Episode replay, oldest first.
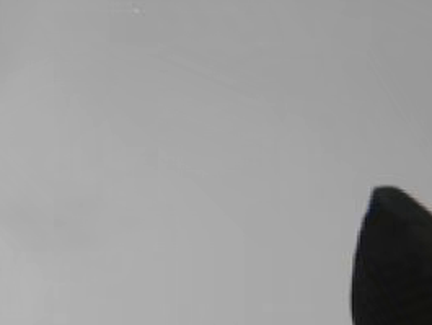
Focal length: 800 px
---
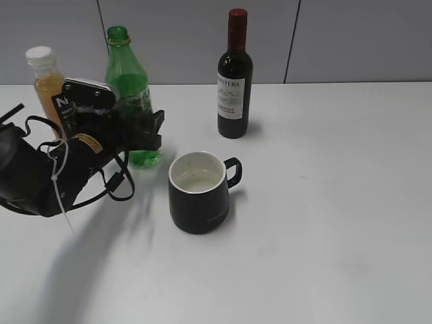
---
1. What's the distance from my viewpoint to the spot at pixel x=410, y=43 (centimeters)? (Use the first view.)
42.8
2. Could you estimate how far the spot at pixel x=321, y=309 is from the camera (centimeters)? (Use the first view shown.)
34.0
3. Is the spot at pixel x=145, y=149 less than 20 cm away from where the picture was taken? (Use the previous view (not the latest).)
no
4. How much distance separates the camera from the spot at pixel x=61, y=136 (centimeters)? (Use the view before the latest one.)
37.9
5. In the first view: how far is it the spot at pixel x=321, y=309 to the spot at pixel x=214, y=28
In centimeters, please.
16.3
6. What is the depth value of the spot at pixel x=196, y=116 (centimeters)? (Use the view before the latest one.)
39.2
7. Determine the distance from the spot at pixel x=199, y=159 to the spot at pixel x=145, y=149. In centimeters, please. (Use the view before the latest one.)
2.6
